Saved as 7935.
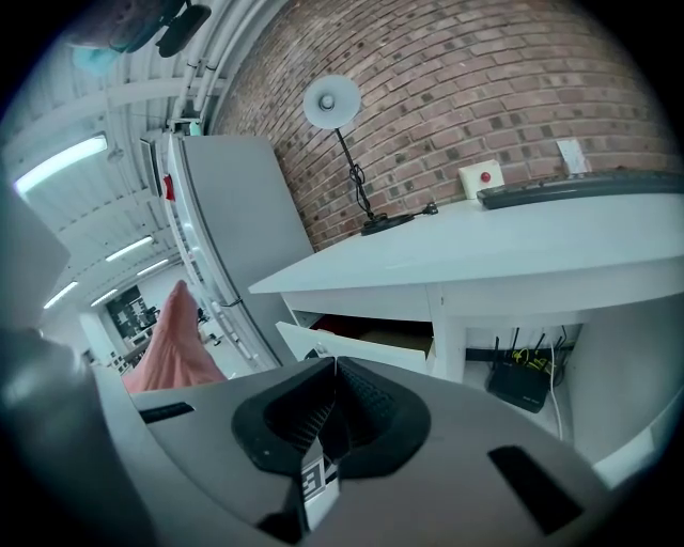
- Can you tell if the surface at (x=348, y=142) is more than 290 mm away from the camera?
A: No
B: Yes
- B
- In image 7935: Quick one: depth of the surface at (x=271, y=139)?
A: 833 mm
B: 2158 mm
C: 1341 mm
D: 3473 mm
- A
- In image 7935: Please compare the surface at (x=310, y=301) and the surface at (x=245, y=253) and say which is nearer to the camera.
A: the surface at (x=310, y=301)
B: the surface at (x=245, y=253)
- A
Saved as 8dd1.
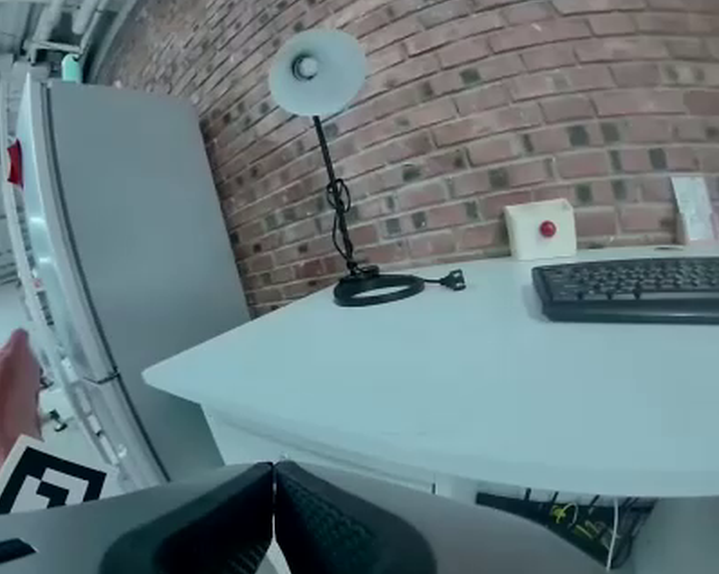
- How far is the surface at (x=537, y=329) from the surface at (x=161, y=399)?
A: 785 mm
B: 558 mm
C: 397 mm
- A
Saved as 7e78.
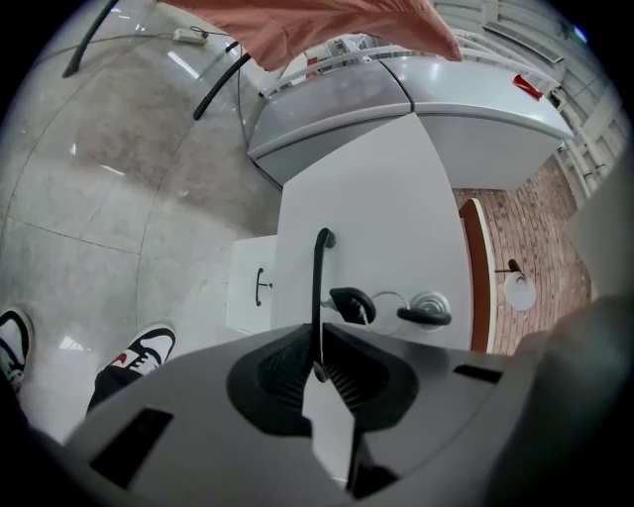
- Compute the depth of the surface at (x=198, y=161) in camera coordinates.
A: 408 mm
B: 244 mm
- A
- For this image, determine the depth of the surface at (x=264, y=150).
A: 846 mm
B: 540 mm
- B
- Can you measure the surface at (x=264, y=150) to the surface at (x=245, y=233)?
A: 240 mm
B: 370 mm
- B
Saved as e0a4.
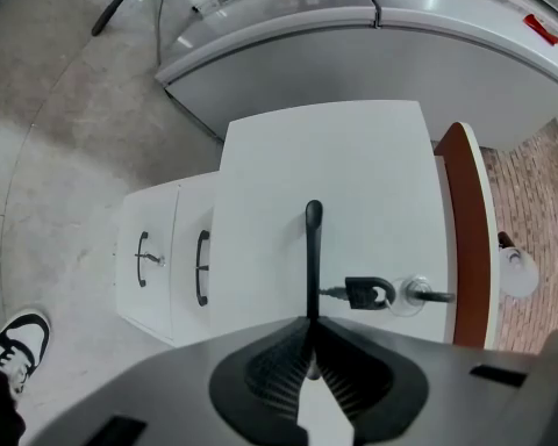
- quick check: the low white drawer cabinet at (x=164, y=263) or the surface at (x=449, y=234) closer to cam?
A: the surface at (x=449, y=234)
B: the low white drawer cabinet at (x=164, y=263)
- A
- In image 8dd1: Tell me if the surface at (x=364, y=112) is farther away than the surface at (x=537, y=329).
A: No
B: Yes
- B
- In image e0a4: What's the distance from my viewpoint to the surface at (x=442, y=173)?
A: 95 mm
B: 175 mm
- B
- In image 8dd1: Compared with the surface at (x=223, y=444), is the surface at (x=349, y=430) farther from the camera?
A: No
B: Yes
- A
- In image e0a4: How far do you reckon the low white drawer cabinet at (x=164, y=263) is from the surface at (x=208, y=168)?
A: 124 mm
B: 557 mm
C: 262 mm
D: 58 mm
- B
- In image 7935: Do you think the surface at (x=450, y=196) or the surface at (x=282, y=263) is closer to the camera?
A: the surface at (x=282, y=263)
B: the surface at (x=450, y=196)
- B
